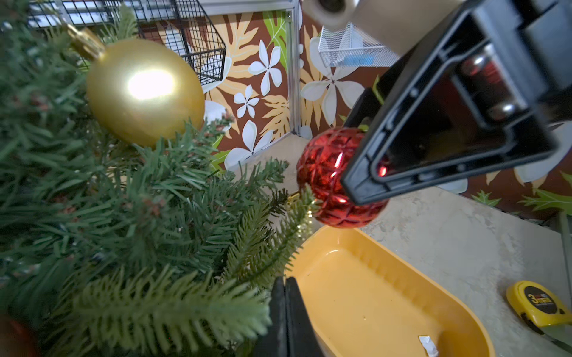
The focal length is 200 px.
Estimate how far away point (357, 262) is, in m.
0.369
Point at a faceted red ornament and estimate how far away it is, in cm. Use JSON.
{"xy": [328, 151], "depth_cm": 10.9}
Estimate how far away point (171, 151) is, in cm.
10.4
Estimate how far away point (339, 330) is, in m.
0.298
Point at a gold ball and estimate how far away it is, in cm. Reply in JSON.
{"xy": [145, 95], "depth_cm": 9.8}
